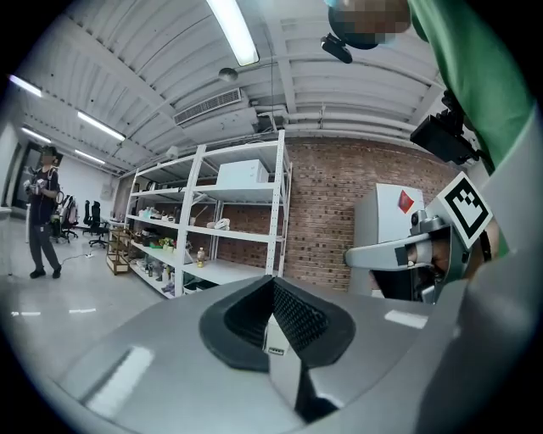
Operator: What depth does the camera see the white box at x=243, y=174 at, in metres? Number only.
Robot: 1.130
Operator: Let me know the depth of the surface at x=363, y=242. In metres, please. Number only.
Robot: 1.053
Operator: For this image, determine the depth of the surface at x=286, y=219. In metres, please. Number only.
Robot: 1.484
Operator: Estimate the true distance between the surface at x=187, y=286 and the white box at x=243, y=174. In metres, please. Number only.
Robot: 1.295
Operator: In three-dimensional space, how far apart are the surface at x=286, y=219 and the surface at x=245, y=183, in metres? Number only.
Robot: 0.651
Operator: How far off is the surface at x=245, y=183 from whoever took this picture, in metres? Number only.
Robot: 1.103
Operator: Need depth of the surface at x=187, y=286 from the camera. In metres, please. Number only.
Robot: 1.111
